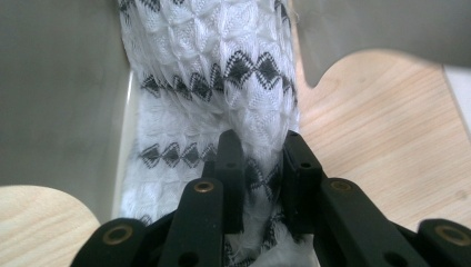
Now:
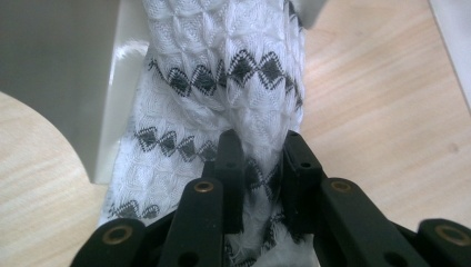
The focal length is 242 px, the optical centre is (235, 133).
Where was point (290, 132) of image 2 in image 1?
on the gripper
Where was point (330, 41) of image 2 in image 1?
[334, 89]
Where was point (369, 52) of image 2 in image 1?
[373, 99]
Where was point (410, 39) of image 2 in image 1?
[414, 84]
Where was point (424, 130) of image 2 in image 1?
[430, 177]
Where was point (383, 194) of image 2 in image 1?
hidden
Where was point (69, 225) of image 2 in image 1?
out of view
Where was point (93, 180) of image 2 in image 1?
hidden
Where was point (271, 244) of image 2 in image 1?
moved
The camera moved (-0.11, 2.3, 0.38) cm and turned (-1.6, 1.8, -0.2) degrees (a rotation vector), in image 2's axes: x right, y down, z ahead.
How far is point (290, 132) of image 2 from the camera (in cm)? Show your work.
In image 1: it moves with the camera, so can't triangulate
Depth by eye ~ 9.6 cm
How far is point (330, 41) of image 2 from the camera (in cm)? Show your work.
In image 1: (334, 89)
Lens distortion: small
Corrected for the turn = (334, 89) rotated by (1.6, -1.8, 0.2) degrees = (326, 83)
Disparity in y = 83 - 41 = 42 px
Pixels from centre = 83 - 133 = -50 px
Depth = (focal length * move down - pixels from centre * move ahead) / disparity = (242 * 2.3 - (-50) * 0.38) / 42 = (556.6 - (-19)) / 42 = 575.6 / 42 = 13.7 cm
